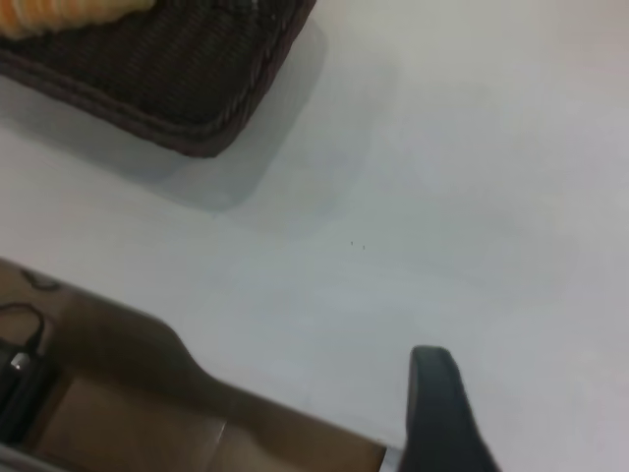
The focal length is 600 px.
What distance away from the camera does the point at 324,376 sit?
411 mm

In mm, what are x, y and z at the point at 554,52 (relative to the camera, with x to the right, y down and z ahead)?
(208, -160, 511)

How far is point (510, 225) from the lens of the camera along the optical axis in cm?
45.5

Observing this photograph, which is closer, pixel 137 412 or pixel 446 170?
pixel 446 170

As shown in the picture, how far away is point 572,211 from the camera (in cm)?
46.1

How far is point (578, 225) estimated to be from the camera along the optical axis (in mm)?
457

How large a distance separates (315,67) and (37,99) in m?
0.22

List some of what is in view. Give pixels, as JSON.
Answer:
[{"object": "cable", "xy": [35, 335]}]

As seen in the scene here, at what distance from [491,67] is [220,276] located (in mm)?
285

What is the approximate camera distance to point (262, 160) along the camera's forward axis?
467 millimetres

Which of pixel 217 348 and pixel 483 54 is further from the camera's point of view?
pixel 483 54

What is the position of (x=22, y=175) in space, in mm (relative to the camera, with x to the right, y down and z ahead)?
(-217, -50, 456)

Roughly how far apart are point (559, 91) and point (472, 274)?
18.1 centimetres

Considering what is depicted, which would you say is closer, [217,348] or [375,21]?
[217,348]

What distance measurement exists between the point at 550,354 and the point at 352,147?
211 millimetres

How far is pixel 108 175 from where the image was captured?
0.46 meters

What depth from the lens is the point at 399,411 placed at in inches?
15.93

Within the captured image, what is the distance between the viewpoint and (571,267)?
0.45 metres
